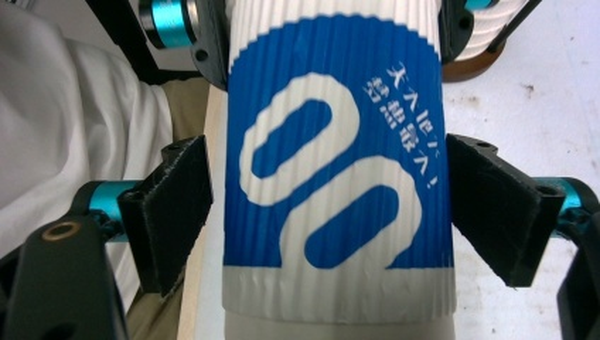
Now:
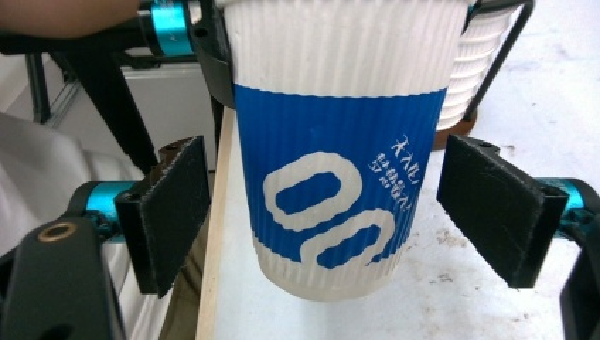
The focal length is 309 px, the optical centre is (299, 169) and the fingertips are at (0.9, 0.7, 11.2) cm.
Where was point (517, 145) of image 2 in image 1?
[537, 86]
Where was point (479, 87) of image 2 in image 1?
[515, 14]
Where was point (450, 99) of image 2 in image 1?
[479, 26]
